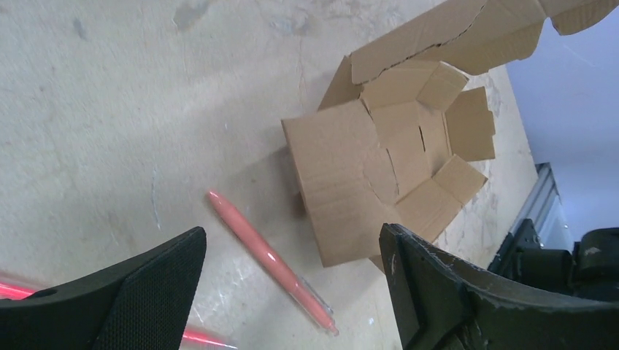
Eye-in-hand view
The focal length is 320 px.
the depth at the spot at pixel [95, 238]? No need to be exact.
=> approx. 0.16 meters
the depth at the spot at pixel [273, 257]? No need to be exact.
=> approx. 0.21 meters
the depth at the spot at pixel [184, 218]? No need to be exact.
=> approx. 0.19 meters
the depth at the spot at pixel [541, 332]? No need to be exact.
=> approx. 0.05 meters
the depth at the spot at pixel [84, 238]? No need to be exact.
=> approx. 0.16 meters
the depth at the spot at pixel [382, 325]? No need to be exact.
=> approx. 0.29 meters
